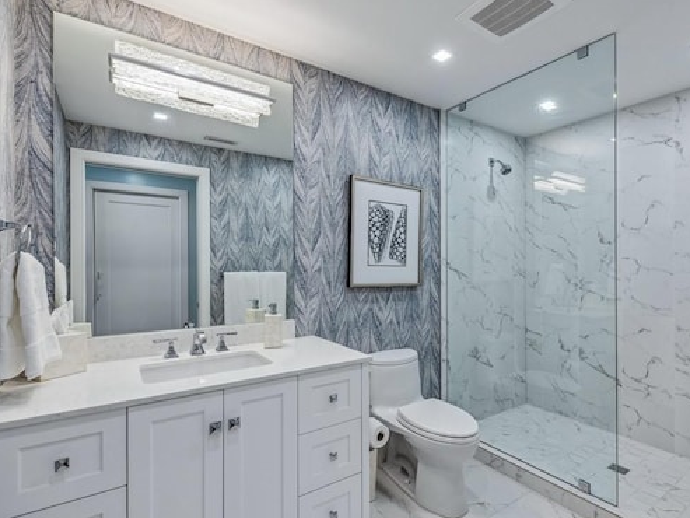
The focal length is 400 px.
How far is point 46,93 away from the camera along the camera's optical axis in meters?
1.69

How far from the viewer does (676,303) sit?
2427 millimetres

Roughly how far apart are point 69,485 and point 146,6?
6.25 ft

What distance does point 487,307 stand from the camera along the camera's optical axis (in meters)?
2.92

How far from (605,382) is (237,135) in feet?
8.57

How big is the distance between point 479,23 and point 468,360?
2.14 metres

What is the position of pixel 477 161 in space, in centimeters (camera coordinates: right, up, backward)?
(100, 72, -293)

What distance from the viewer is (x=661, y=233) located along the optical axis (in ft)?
8.21

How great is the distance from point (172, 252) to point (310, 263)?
2.33ft

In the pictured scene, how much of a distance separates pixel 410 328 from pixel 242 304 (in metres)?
1.18

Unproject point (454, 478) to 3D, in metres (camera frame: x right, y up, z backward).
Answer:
(0.57, -1.13, -1.99)

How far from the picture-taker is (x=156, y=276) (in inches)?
73.8

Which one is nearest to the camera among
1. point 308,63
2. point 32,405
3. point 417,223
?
point 32,405

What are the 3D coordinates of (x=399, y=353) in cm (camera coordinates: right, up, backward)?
(35, -60, -247)

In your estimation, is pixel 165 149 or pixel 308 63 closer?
pixel 165 149

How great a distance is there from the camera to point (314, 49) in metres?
2.14

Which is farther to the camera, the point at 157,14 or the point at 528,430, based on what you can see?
the point at 528,430

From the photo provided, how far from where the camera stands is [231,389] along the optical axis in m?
1.46

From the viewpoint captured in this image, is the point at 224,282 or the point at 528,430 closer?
the point at 224,282

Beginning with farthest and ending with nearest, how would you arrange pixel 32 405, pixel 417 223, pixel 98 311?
pixel 417 223, pixel 98 311, pixel 32 405

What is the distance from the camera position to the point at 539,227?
2.76 meters

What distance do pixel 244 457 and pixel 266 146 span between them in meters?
1.49

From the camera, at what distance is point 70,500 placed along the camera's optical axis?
47.6 inches
